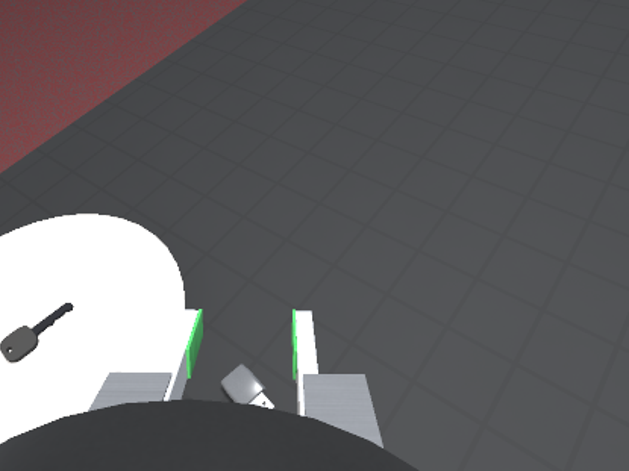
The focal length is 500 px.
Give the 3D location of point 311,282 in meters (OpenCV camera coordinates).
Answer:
(-0.003, 0.032, 0.346)

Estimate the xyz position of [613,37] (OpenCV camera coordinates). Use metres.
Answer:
(0.288, -0.193, 0.493)

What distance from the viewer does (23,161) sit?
0.454m

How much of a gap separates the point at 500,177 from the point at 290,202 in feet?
0.538

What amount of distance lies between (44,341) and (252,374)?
14.7 centimetres

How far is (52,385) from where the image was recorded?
30.9 cm

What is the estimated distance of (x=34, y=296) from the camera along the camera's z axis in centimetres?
35.2

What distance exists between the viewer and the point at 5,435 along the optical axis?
0.290m

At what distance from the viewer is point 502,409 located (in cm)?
28.5

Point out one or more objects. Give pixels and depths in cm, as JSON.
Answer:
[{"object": "plug", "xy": [246, 388], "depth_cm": 29.5}, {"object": "key", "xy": [29, 336], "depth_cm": 32.8}]

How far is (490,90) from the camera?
1.507 ft

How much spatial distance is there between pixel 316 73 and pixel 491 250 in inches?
10.22

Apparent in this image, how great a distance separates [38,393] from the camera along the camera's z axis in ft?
1.004

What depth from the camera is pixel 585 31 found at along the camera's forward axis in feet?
1.653
